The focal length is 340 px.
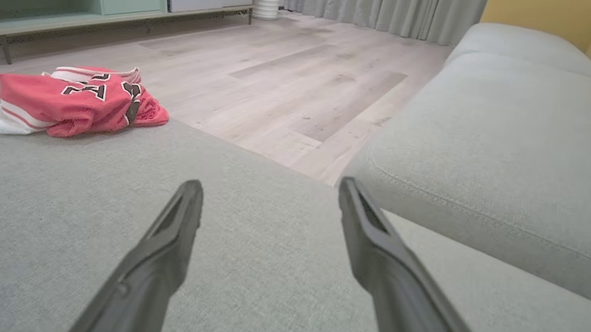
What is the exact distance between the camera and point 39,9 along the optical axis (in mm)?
1742

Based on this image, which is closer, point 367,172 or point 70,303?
point 70,303

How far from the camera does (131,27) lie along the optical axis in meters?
2.388

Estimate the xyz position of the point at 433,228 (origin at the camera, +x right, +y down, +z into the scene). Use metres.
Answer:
(0.185, 0.084, 0.479)

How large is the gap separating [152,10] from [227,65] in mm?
705

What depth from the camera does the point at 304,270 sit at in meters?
0.265

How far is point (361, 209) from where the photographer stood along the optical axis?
9.3cm

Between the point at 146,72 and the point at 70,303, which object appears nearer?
the point at 70,303

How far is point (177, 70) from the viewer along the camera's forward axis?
1.737 meters

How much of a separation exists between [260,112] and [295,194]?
3.661 feet

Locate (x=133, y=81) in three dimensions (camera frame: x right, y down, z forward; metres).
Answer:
(-0.232, -0.121, 0.467)

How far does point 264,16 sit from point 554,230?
325.4 cm

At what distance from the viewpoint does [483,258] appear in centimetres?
34.2

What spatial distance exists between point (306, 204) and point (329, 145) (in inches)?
36.73

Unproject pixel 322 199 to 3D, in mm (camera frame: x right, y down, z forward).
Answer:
(28, 36, 366)

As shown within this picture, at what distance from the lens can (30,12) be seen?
5.525 ft

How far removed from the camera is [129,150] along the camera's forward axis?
1.252 feet

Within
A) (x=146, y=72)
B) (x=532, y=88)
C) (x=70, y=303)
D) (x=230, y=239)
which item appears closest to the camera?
(x=70, y=303)

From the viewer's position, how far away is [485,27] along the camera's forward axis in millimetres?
1963

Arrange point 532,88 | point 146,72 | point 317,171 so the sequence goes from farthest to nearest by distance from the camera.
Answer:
point 146,72
point 317,171
point 532,88

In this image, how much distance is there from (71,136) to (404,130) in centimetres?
51.2

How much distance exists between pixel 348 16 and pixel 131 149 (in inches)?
146.74

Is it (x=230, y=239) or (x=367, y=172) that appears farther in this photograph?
(x=367, y=172)
